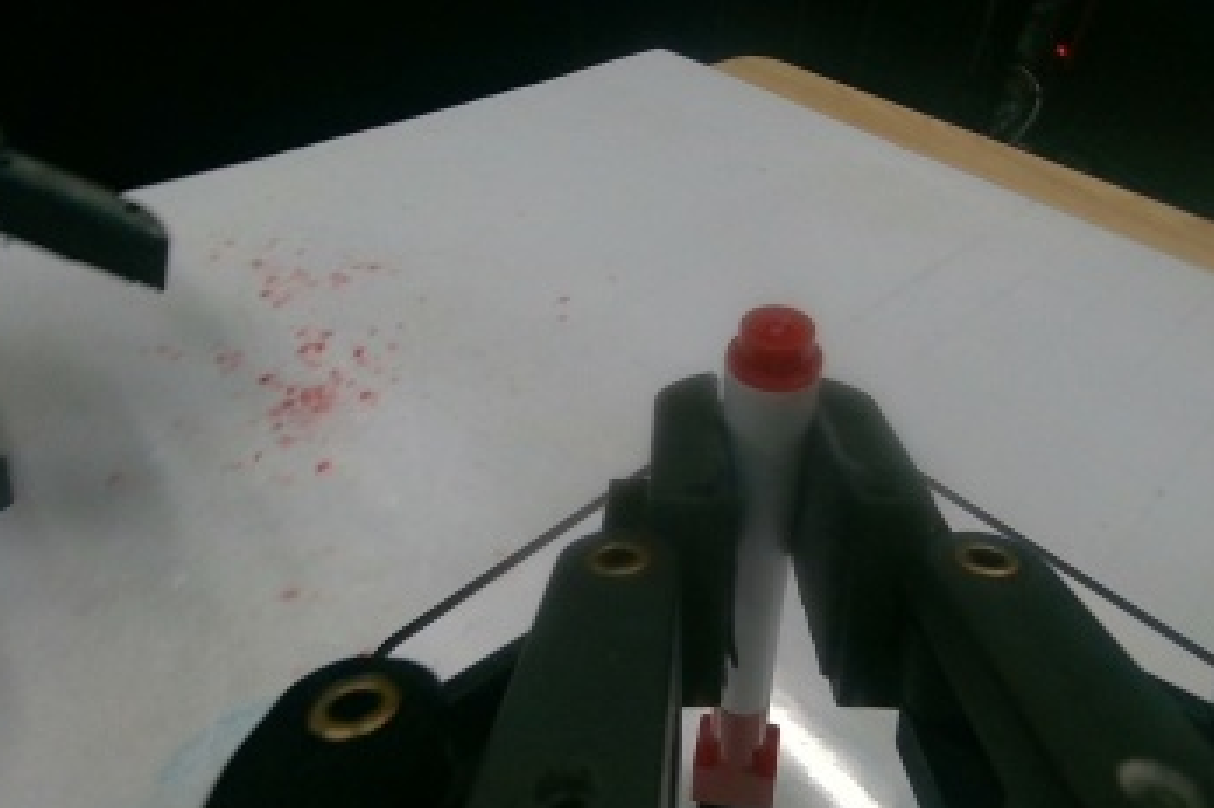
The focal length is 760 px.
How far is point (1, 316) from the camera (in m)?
0.268
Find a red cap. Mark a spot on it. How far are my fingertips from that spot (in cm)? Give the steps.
Where the fingertips would meet: pixel (754, 477), depth ≈ 11.2 cm
Red cap: pixel (771, 351), depth ≈ 8.8 cm
Ahead = object depth - fingertip depth = 8.8 - 11.2 = -2.4 cm
Right of the fingertips ≈ 0.0 cm
Down from the fingertips ≈ -1.6 cm
Straight-line distance = √(ahead² + right² + down²) = √((-2.4)² + 0.0² + (-1.6)²) = 2.9 cm
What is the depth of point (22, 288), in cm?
28.1
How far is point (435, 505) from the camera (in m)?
0.217
